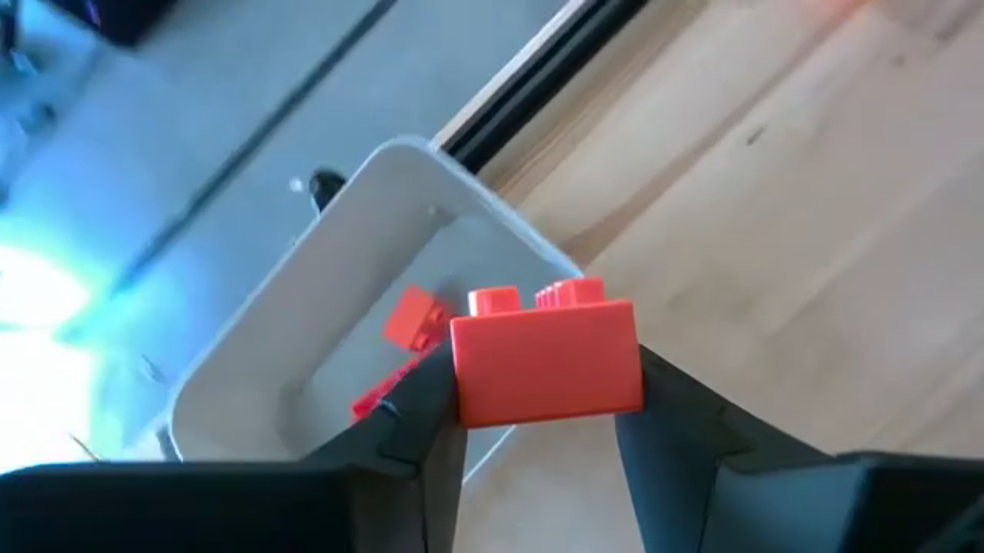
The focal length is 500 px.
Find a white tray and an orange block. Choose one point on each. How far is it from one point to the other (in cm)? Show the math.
White tray: at (277, 354), depth ≈ 28.9 cm
Orange block: at (548, 361), depth ≈ 8.6 cm
Difference across the image ≈ 13.9 cm
Depth difference = 28.9 - 8.6 = 20.3 cm
Distance = √(difference across the image² + depth difference²) = √(13.9² + 20.3²) = 24.6 cm
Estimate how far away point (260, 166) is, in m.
1.64
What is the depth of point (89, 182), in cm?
198.1
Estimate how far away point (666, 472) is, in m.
0.08
